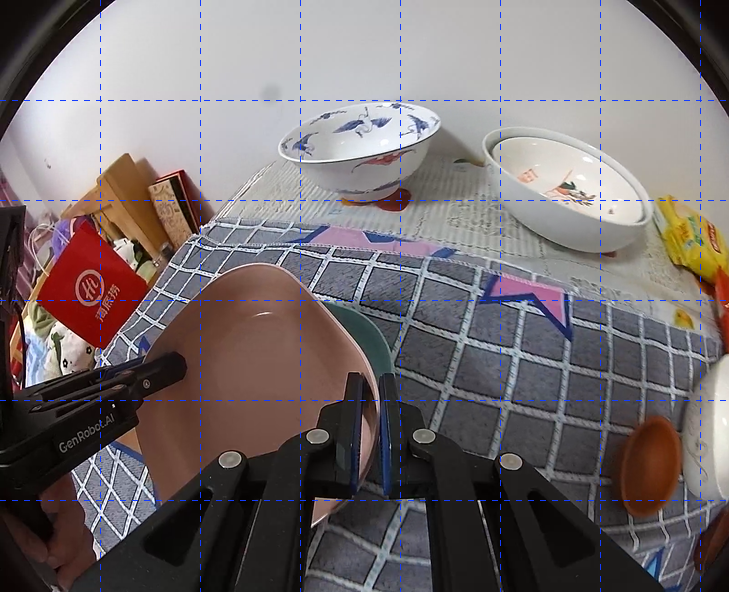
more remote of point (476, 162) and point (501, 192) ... Point (476, 162)
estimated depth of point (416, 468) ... 67 millimeters
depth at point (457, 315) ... 200 millimeters
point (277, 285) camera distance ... 152 millimeters
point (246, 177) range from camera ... 486 millimeters
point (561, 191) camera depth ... 256 millimeters
